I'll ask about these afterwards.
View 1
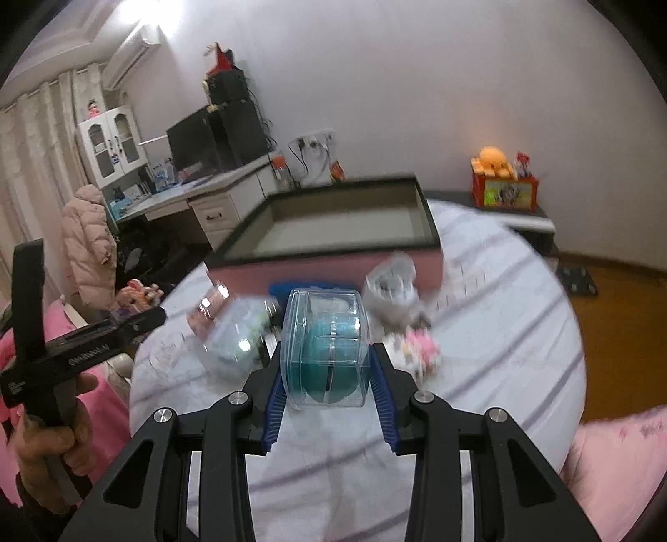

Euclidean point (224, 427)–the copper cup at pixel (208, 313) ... 8.7 inches
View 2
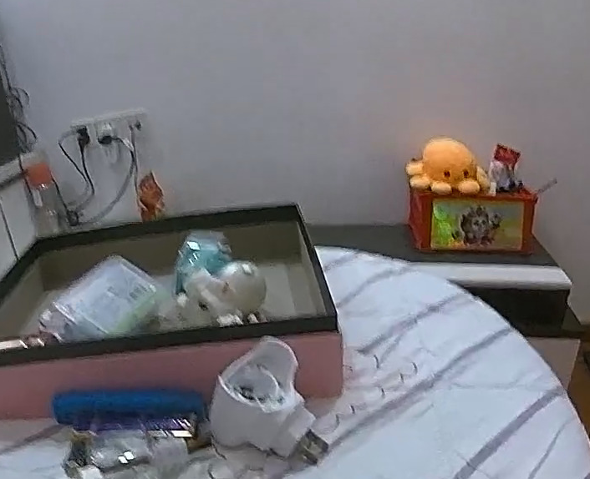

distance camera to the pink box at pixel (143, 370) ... 12.0 inches
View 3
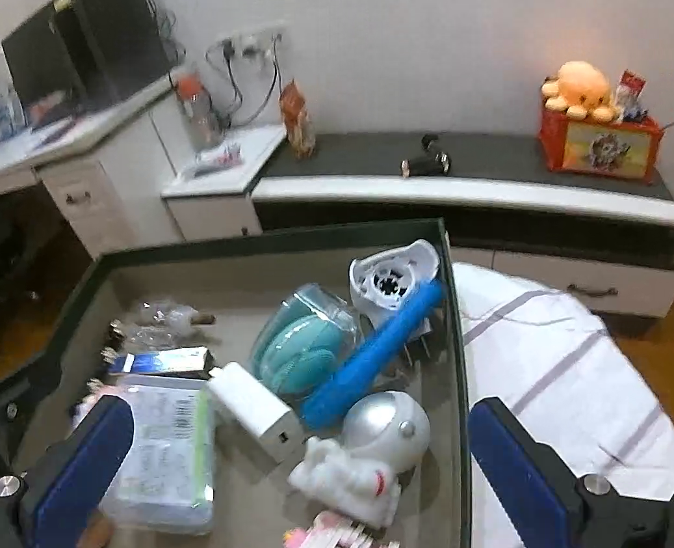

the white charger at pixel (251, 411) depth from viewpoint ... 7.5 inches
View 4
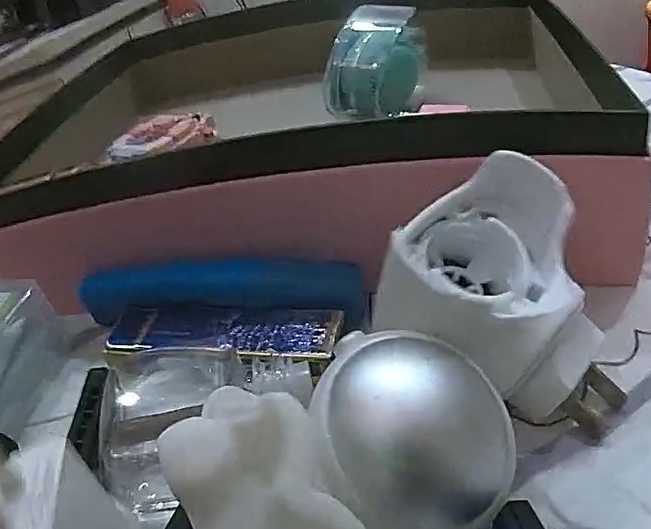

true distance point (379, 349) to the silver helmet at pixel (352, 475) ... 1.0 inches
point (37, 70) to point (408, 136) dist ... 43.1 inches
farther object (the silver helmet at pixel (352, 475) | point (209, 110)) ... Point (209, 110)
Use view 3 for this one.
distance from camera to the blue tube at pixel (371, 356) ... 8.2 inches
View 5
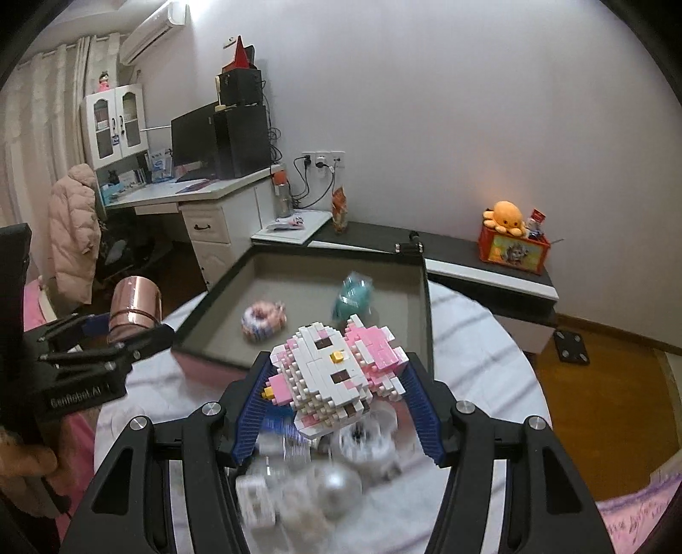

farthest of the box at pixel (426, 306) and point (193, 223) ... Point (193, 223)
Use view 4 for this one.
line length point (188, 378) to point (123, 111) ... 11.0 inches
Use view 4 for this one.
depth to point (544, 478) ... 4.7 inches
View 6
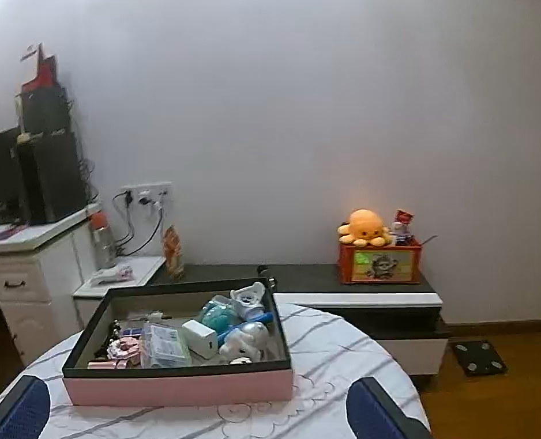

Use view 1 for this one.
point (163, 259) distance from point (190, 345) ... 72.2 inches
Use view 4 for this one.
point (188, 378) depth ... 6.1 inches
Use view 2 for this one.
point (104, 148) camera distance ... 58.2 inches
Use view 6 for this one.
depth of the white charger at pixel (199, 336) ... 17.9 inches
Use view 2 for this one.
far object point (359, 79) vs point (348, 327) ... Point (359, 79)
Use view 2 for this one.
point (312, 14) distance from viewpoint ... 52.3 inches
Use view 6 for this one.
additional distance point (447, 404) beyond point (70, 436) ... 34.6 inches
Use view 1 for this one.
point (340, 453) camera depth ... 6.0 inches
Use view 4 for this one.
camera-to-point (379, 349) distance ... 4.2 inches
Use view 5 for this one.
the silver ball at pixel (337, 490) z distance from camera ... 6.1 inches
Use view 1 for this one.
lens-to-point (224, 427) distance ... 2.4 inches
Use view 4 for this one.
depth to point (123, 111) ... 14.6 inches
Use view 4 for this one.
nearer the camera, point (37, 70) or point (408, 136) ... Point (408, 136)
